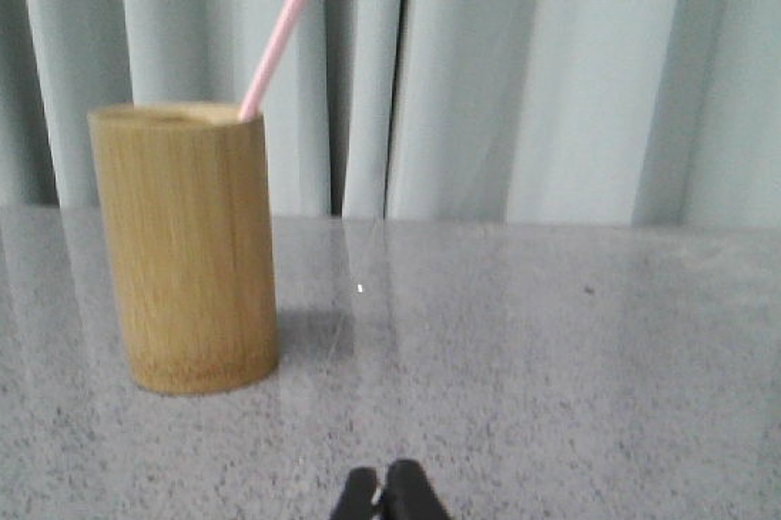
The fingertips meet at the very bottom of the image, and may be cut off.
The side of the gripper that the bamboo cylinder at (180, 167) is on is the left.
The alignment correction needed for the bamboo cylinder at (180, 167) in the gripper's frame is 0.09m left and 0.03m up.
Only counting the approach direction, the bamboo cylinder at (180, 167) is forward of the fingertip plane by 0.21m.
